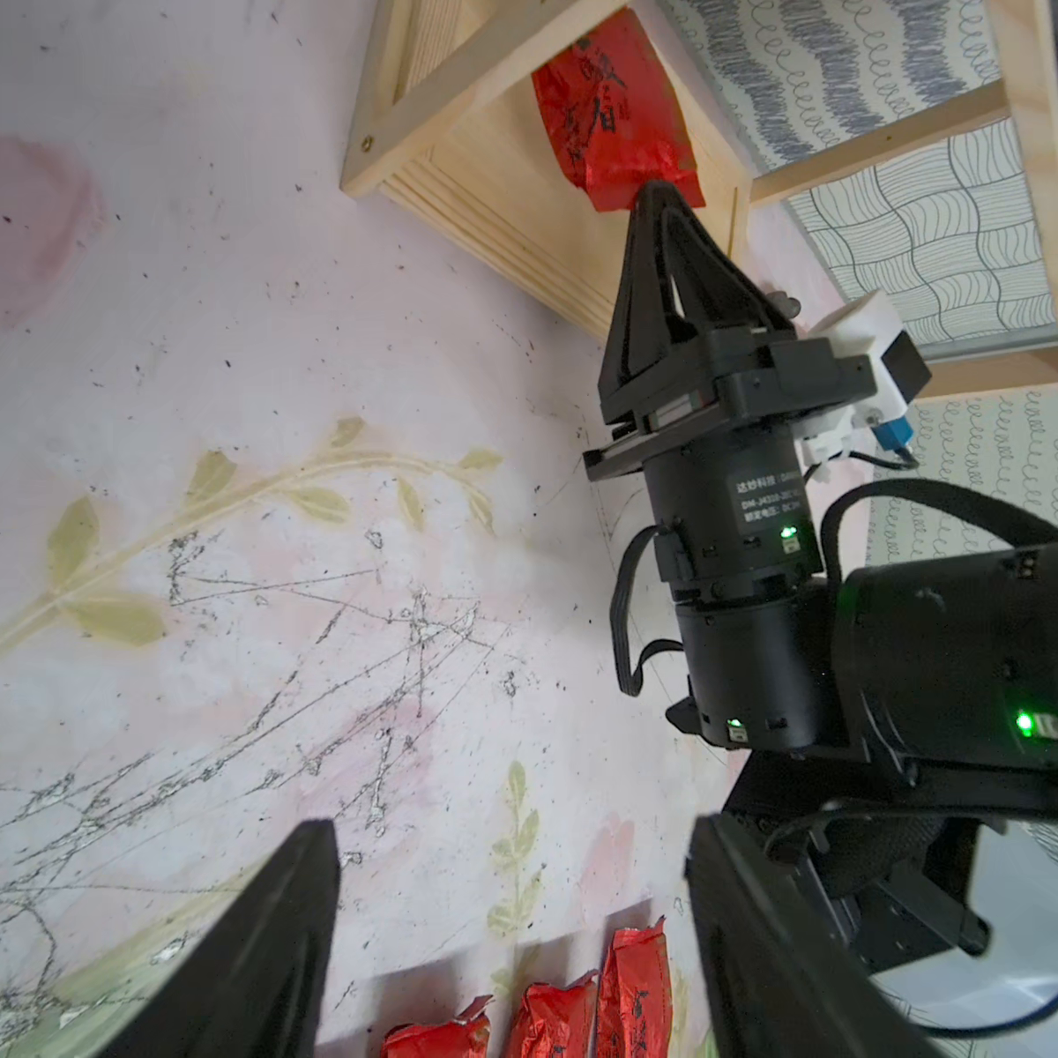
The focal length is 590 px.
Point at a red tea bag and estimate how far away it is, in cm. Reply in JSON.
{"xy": [605, 90], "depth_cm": 23.3}
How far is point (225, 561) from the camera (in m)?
0.22
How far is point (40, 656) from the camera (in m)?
0.18
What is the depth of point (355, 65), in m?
0.25
